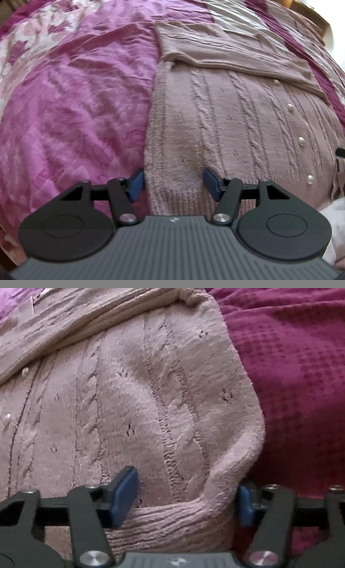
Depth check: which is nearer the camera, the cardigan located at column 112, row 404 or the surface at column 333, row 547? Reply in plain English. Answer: Of the cardigan located at column 112, row 404 and the surface at column 333, row 547, nearest the camera position is the surface at column 333, row 547.
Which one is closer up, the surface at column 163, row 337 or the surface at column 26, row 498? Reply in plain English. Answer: Of the surface at column 163, row 337 and the surface at column 26, row 498, the camera is closer to the surface at column 26, row 498.
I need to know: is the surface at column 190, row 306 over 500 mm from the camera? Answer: No
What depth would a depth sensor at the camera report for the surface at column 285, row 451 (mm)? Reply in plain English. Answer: Measured from the camera, the surface at column 285, row 451 is 142 mm away.
